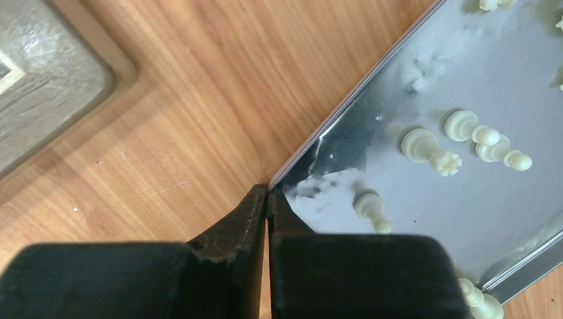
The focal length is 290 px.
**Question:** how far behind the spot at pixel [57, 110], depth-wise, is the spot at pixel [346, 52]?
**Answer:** 2.8 cm

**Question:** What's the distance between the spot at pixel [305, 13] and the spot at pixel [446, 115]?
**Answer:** 8.3 cm

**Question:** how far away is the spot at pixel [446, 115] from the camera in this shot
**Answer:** 13.7 cm

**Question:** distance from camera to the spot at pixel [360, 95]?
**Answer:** 13.6 cm

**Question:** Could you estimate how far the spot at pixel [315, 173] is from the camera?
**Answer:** 14.9 cm

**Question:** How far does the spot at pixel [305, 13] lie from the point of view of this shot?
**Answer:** 12.0 cm

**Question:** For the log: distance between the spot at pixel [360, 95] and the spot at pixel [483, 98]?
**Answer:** 5.9 cm

